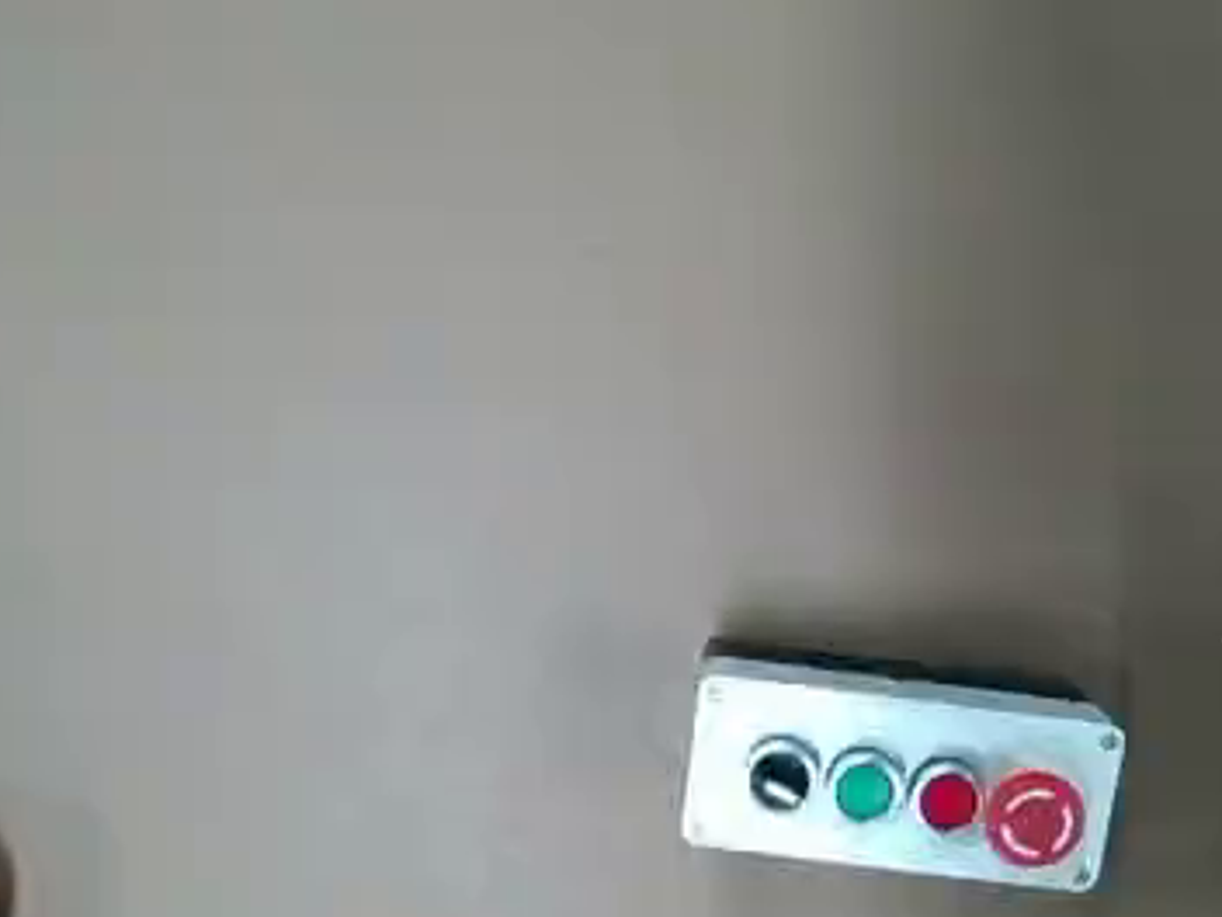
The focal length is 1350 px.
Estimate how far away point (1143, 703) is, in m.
0.599
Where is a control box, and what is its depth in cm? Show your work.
Location: (904, 793)
Edges: (691, 741), (1117, 805)
Span in the image = √((1117 - 691)² + (805 - 741)²) = 431 px
Physical span ≈ 17.2 cm
Distance from the camera = focal length × physical span / span in the image = 1350 × 17.2 / 431 = 53.9 cm
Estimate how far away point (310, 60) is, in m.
0.544
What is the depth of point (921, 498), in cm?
58.1
